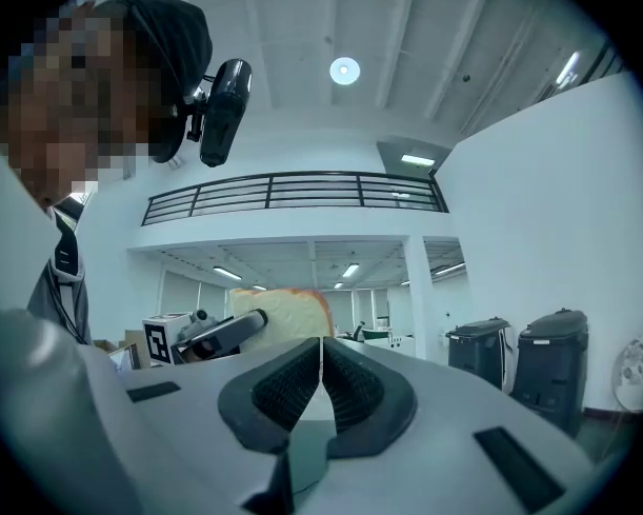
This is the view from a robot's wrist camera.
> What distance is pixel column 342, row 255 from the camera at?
361.8 cm.
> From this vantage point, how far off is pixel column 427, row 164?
423.3 cm.
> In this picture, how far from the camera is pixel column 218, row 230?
210.6 cm.
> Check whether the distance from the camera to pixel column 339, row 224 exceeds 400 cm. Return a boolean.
False
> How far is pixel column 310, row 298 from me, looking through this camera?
19.7 cm.
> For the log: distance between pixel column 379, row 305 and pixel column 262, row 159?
756.7 cm.
